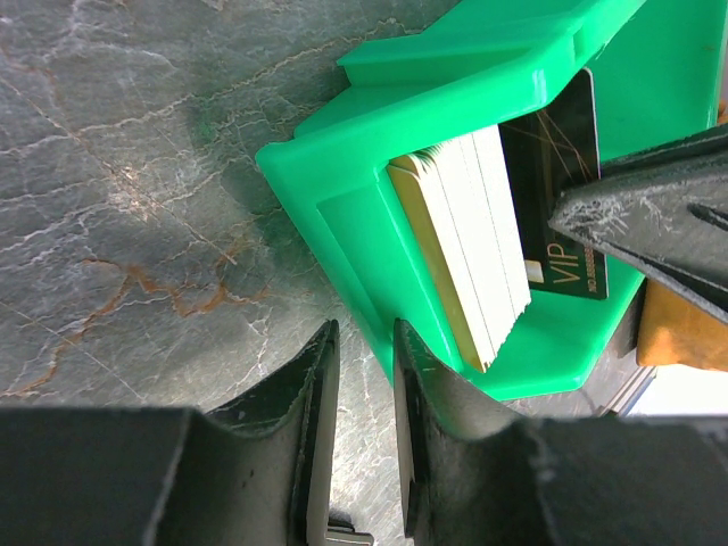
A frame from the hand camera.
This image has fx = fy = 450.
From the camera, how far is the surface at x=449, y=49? Approximately 108mm.
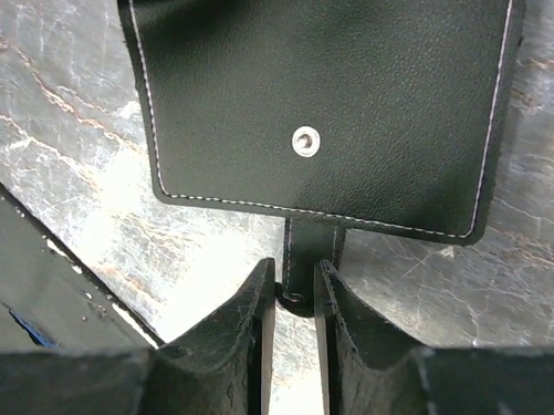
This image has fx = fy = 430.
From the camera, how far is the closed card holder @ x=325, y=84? Approximately 119mm.
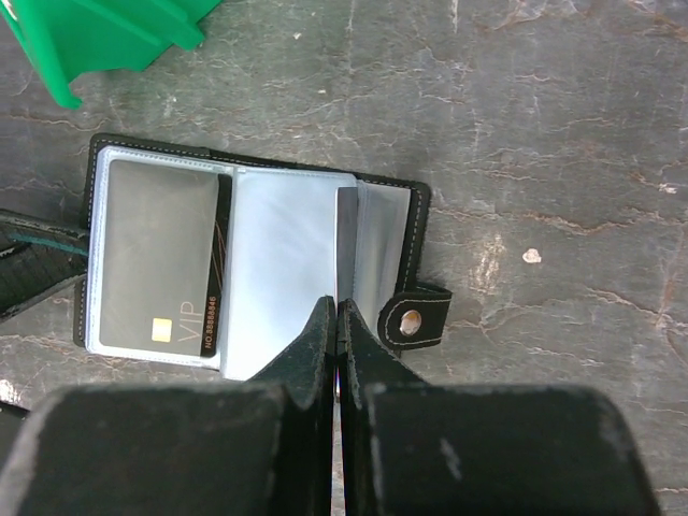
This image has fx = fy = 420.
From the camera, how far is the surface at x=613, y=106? Approximately 162mm.
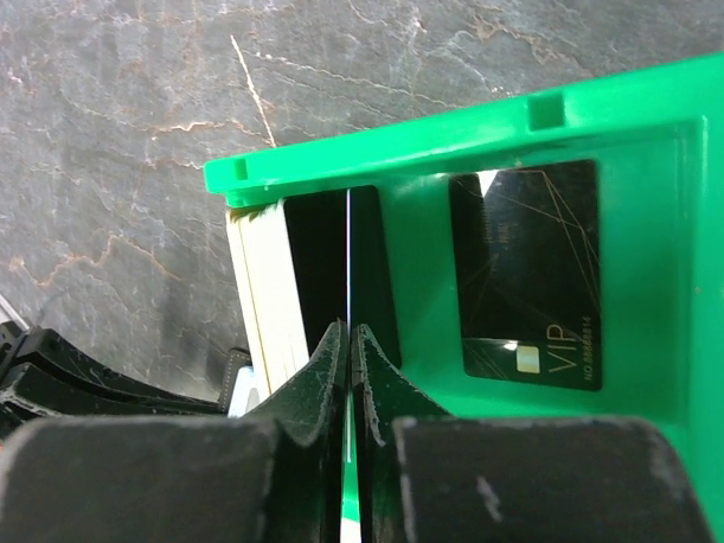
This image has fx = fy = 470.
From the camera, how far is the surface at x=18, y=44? Approximately 343mm.
